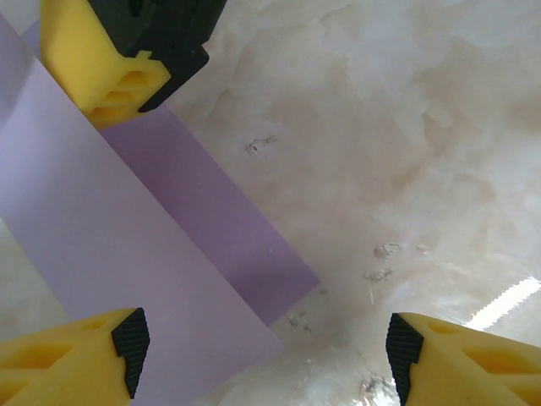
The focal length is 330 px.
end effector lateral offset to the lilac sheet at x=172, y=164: Left by 4.5 centimetres
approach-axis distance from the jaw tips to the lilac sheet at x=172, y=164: 7.8 centimetres
